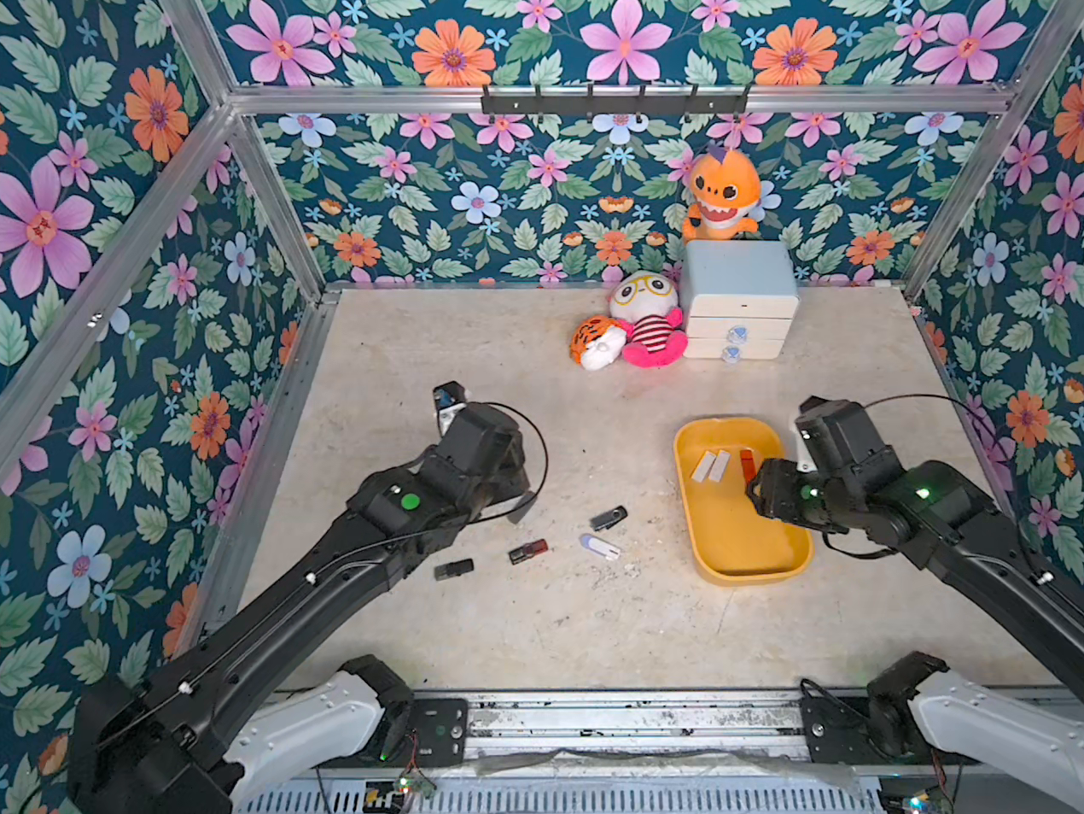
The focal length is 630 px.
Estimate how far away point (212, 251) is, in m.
0.962
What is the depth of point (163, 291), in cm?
85.3
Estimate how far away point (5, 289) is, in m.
0.618
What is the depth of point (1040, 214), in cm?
93.2
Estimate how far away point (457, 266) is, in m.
1.234
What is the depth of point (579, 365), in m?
1.091
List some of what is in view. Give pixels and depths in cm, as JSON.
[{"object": "black silver usb flash drive", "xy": [609, 518], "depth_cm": 92.3}, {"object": "white blue usb flash drive", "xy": [594, 544], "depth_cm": 89.7}, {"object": "dark red usb flash drive", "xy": [525, 552], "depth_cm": 89.1}, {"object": "white mini drawer cabinet", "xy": [741, 295], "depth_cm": 100.6}, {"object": "orange shark plush toy", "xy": [724, 191], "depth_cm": 98.3}, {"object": "black hook rail", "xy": [590, 104], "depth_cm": 93.3}]
